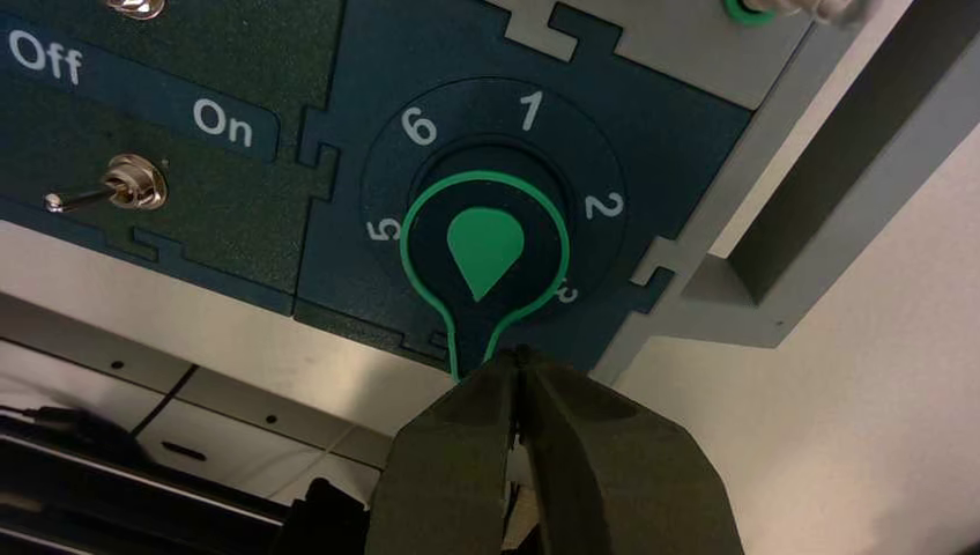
The physical width of the teal-green knob comes out to 1.6 inches.
Seen from the camera, the teal-green knob lies at a depth of 4.6 inches.
